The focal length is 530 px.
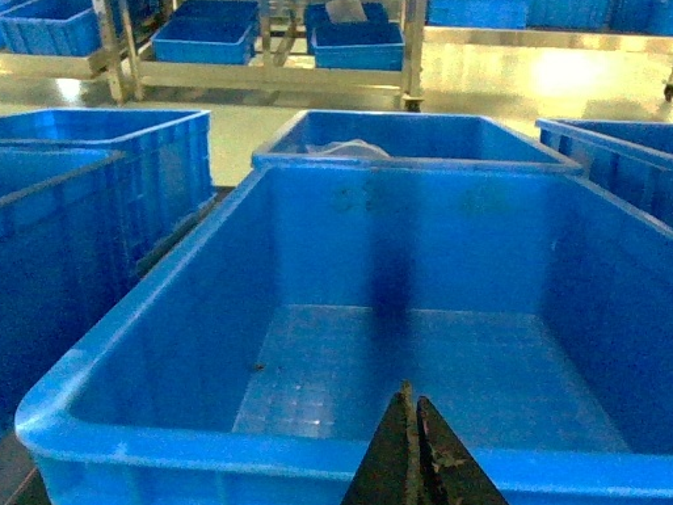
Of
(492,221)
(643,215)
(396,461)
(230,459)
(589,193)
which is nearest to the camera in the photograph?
(396,461)

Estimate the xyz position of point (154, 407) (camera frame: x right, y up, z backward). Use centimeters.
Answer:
(-8.4, -7.2, -24.1)

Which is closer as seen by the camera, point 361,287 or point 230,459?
point 230,459

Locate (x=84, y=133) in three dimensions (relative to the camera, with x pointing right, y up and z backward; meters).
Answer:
(-0.477, 0.226, -1.022)

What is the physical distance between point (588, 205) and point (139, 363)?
40.9 centimetres

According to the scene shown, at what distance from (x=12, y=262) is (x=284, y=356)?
232 millimetres

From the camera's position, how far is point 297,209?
21.47 inches

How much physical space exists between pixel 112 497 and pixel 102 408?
43 millimetres

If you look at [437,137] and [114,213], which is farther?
[437,137]

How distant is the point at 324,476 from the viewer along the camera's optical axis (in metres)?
0.138

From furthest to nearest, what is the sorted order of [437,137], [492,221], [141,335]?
[437,137] → [492,221] → [141,335]

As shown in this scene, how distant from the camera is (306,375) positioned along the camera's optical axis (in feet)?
1.527

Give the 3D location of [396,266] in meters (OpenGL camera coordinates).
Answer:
(0.065, -0.016, -0.564)

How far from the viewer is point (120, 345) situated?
20.7 cm

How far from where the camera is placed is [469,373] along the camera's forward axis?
471 mm

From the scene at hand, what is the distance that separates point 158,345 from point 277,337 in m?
0.278

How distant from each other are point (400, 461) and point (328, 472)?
7.0 centimetres

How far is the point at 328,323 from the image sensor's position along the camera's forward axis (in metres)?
0.548

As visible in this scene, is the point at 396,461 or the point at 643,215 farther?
the point at 643,215

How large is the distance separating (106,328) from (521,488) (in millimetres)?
166

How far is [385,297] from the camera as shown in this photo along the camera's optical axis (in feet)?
1.883

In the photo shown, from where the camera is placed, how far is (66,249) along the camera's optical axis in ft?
1.528

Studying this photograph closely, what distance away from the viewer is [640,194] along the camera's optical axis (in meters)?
0.617
